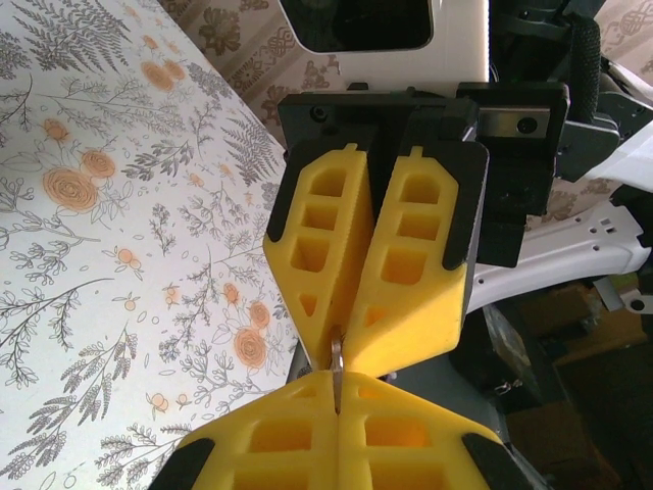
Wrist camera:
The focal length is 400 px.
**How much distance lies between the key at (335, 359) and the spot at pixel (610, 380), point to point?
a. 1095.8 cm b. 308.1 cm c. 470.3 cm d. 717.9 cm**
c. 470.3 cm

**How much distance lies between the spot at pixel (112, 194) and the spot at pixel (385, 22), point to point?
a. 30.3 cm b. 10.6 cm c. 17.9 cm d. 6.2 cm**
a. 30.3 cm

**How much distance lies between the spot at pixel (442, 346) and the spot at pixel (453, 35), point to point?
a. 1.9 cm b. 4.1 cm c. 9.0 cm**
c. 9.0 cm

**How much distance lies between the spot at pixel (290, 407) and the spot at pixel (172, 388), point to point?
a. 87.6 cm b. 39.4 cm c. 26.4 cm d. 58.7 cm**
c. 26.4 cm

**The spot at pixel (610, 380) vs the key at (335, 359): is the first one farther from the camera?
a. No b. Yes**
b. Yes

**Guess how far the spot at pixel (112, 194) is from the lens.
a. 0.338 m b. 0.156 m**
a. 0.338 m

